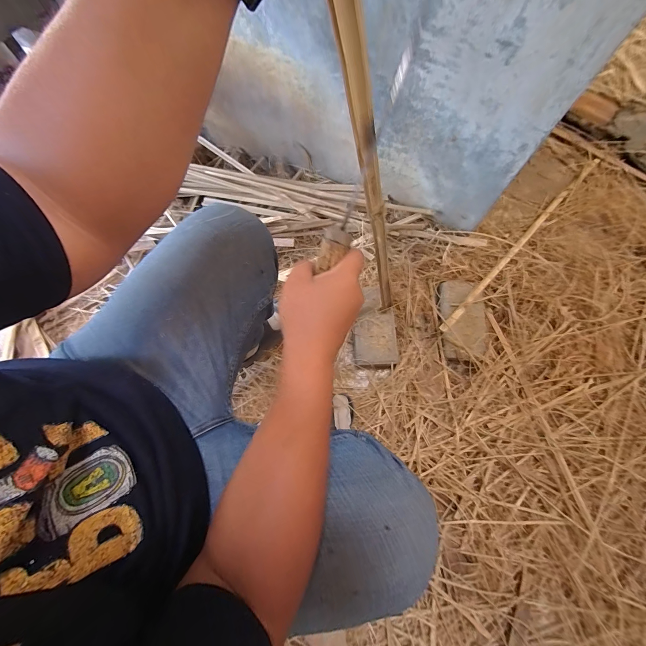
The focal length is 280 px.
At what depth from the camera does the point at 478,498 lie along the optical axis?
0.59 meters

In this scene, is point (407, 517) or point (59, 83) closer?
point (59, 83)

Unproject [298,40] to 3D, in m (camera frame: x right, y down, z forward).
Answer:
(-0.049, -0.572, 0.567)

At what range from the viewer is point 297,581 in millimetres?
236

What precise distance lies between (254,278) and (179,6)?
0.27 metres

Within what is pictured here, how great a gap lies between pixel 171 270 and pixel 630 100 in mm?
1490

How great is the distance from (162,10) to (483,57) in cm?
52.0

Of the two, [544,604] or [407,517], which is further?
[544,604]

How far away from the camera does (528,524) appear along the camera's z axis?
580mm

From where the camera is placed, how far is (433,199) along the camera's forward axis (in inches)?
29.49

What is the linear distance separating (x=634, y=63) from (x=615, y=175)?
1.688 ft

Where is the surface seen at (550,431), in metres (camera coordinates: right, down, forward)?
(0.497, 0.237, 0.611)

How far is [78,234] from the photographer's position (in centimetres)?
21.4

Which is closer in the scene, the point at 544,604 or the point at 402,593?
the point at 402,593

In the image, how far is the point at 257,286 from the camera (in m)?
0.41

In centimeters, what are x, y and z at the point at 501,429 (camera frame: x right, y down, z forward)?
(39.4, 23.4, 61.9)

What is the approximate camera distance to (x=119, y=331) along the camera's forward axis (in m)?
0.36

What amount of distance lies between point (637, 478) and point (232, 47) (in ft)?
4.16

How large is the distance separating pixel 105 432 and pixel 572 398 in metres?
0.84

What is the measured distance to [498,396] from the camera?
0.65 meters

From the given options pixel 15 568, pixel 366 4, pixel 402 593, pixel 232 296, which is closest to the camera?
pixel 15 568

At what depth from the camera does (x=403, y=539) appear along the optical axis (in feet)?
0.90

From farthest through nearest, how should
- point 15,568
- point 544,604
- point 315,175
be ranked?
point 315,175
point 544,604
point 15,568
